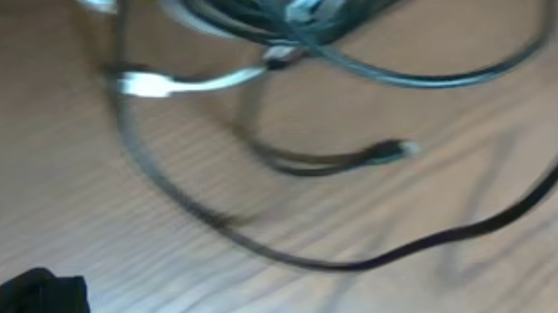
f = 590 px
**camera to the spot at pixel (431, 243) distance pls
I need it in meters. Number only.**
0.334

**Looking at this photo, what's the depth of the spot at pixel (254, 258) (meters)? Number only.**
0.301

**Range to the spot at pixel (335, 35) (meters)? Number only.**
0.327

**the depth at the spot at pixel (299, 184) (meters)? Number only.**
0.312

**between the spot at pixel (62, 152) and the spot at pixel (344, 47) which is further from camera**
spot at pixel (344, 47)

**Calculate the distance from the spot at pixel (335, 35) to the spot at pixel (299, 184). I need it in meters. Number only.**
0.087

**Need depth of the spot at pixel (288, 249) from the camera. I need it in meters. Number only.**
0.307

